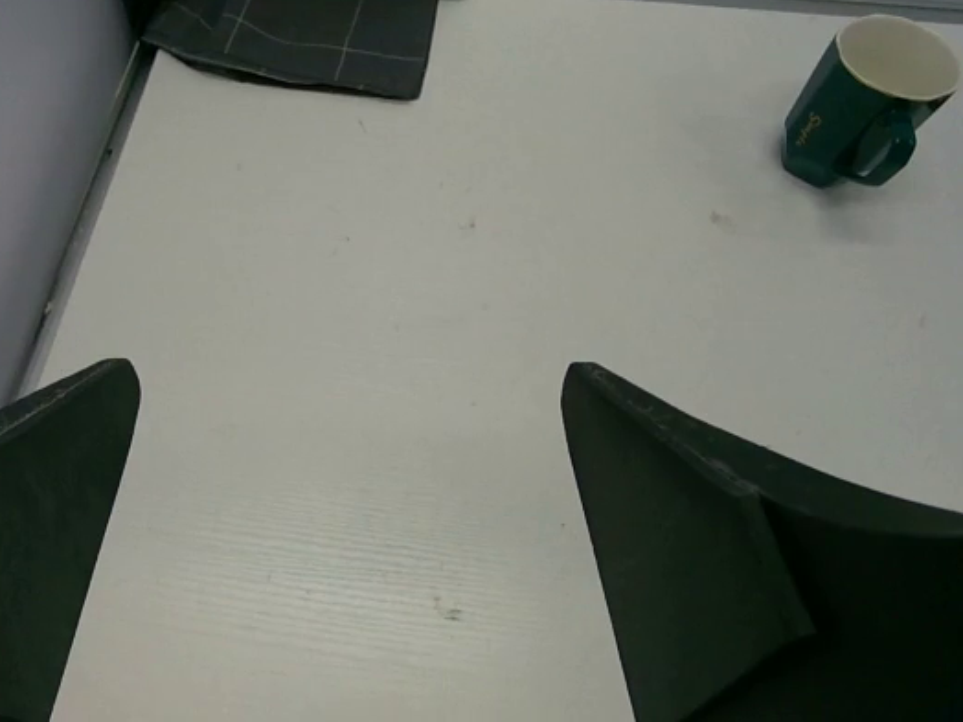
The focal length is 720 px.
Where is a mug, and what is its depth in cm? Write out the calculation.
Pixel: (884, 74)
Endpoints: (814, 71), (914, 137)
Apparent span = sqrt((914 - 814)**2 + (137 - 71)**2) = 120 px
True span ~ 8.0 cm
Distance from the camera = focal length * true span / apparent span = 720 * 8.0 / 120 = 48.0 cm
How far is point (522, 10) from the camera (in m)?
0.682
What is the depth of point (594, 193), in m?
0.564
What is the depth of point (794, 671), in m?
0.069
